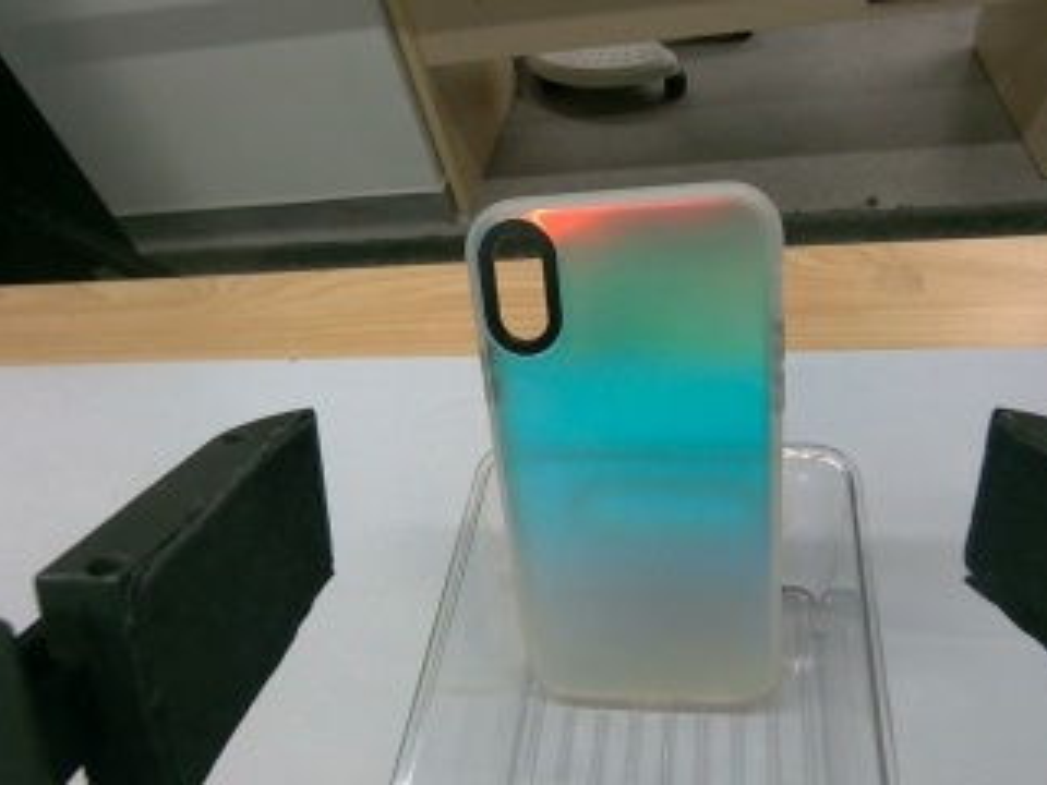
(1) Looking at the picture, what's the actual width of the phone case at (636, 397)?
Solution: That'd be about 72 millimeters.
(2) the depth at the tray at (492, 734)?
Solution: Somewhere near 218 millimeters.
(3) How far away from the viewer does the phone case at (636, 397) sit?
Solution: Roughly 175 millimeters from the viewpoint.
